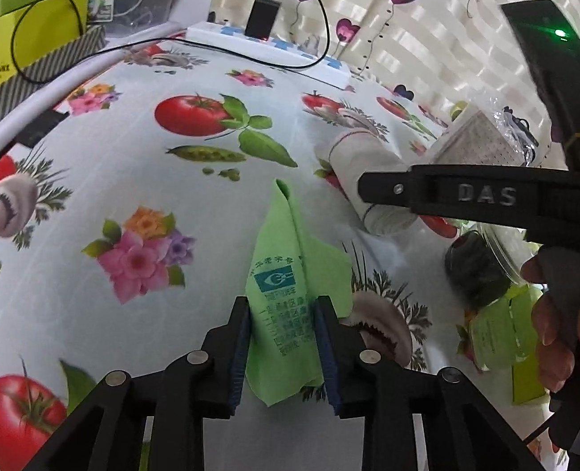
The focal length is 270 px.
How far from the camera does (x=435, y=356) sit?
0.152 metres

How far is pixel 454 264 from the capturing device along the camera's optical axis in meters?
0.199

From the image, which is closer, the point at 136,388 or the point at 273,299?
the point at 136,388

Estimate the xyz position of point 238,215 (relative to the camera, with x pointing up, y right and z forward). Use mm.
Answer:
(12, -31, 162)

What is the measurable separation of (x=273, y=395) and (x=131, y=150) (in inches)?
6.86

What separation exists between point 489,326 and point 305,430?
5.87 inches

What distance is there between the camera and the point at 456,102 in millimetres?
467

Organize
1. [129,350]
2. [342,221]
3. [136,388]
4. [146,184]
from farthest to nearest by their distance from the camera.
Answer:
[342,221]
[146,184]
[129,350]
[136,388]

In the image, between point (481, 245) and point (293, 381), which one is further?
point (481, 245)

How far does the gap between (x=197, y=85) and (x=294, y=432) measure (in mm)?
294

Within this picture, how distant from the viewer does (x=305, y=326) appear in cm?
11.1

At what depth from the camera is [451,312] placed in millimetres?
180

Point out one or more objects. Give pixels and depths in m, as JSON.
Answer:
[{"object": "green plastic bag", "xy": [288, 288], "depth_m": 0.116}]

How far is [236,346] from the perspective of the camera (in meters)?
0.086

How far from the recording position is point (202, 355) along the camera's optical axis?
0.077 m

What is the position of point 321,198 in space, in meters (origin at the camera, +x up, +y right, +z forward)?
(0.027, 0.023, 0.197)

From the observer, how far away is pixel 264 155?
0.203 metres

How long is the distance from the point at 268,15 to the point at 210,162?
0.295 metres
